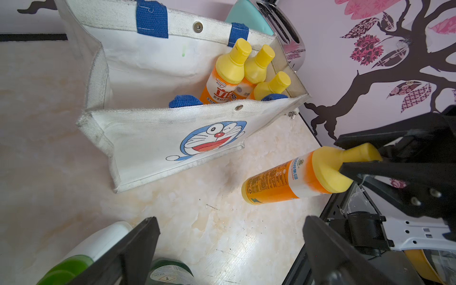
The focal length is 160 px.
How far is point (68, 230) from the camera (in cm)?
25.0
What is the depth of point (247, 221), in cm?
39.3
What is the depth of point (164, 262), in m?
0.263
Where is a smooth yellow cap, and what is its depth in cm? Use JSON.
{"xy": [241, 50], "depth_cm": 24.4}
